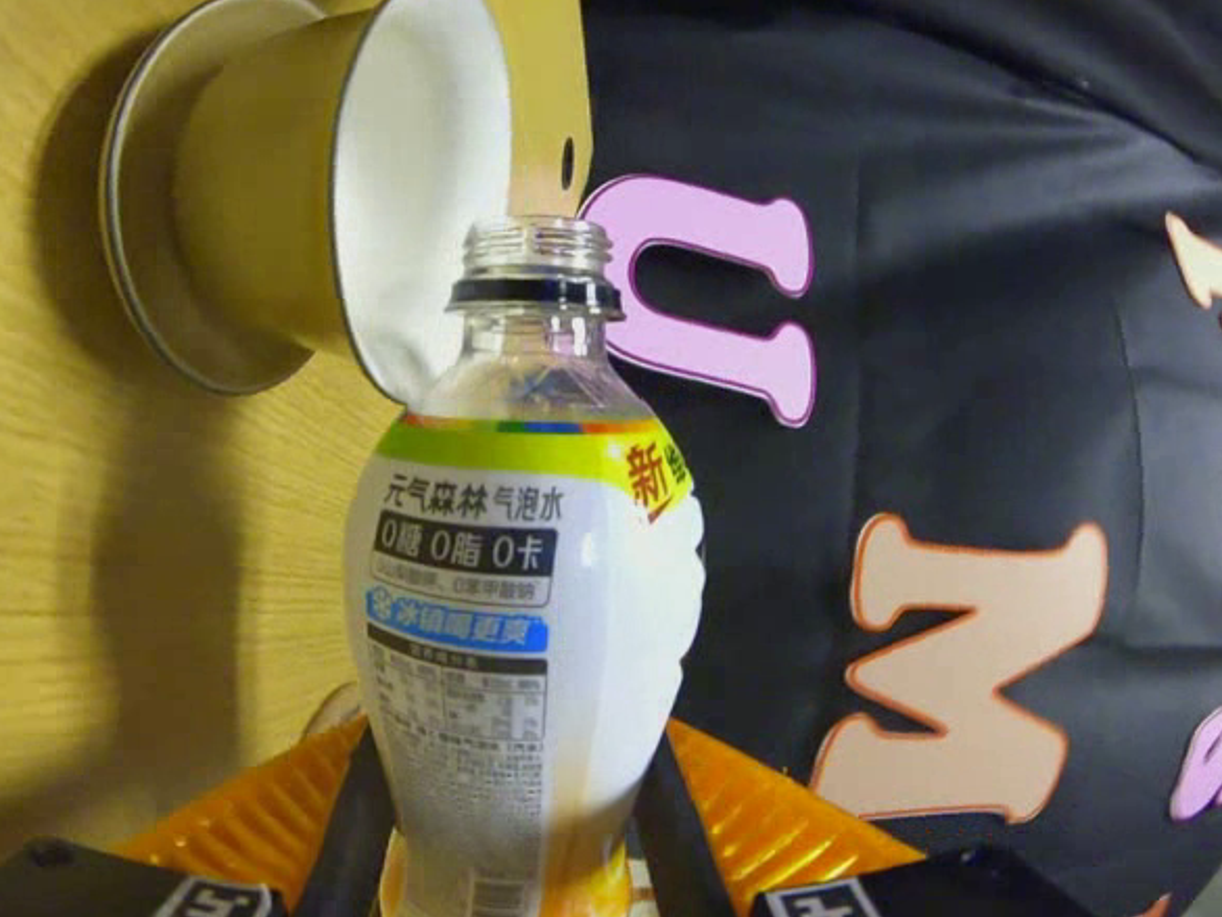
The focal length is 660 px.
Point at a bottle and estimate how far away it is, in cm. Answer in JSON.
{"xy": [529, 506], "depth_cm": 9.1}
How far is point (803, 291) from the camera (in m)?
0.710
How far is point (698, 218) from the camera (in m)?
0.749
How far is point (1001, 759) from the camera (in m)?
0.483
